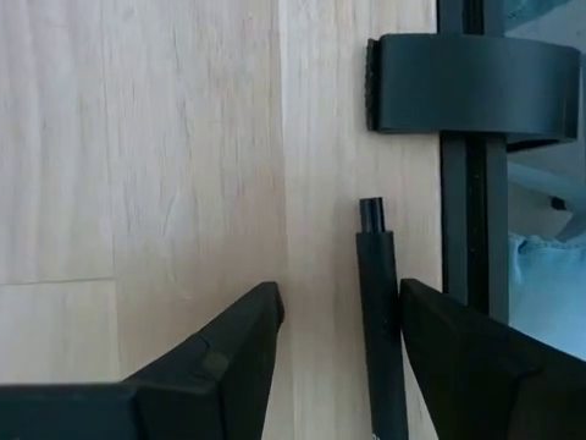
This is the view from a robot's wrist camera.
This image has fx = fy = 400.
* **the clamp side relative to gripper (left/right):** Right
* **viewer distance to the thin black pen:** 9.1 centimetres
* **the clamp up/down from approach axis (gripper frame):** 5.6 centimetres up
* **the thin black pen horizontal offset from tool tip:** 0.9 centimetres to the right
